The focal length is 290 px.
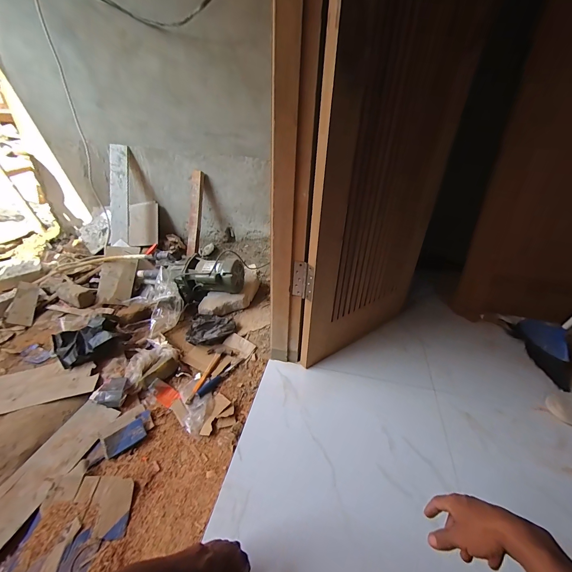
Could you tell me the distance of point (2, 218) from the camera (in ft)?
6.01

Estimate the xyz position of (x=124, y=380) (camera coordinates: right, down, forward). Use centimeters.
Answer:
(-54.7, 31.9, 97.5)

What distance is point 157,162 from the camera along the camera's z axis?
1.60 m

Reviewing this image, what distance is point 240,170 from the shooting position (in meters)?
1.61

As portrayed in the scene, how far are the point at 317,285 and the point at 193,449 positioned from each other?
608 millimetres

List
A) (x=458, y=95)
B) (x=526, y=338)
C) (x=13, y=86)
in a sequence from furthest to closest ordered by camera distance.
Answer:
1. (x=13, y=86)
2. (x=526, y=338)
3. (x=458, y=95)

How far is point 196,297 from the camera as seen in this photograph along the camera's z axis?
1354 mm

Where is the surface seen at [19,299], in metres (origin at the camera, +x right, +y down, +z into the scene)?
(-1.186, 0.059, 1.279)

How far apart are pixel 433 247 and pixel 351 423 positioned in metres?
0.97

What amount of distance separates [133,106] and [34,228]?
3.719ft

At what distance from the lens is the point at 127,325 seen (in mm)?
1219

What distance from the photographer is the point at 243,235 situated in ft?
5.97

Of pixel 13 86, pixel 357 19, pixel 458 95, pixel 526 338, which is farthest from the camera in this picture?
pixel 13 86

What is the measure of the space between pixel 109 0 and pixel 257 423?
1800 mm

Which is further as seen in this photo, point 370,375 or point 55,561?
point 370,375

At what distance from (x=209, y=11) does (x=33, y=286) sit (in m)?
1.51

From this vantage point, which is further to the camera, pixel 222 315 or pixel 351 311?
pixel 222 315

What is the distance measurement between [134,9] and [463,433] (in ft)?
6.70

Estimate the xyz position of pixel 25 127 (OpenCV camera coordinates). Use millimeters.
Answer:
(-1430, -872, 1579)

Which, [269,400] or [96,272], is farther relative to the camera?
[96,272]

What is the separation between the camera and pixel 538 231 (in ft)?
3.85

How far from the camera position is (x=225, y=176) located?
1623mm

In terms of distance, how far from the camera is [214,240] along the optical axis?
1834 millimetres
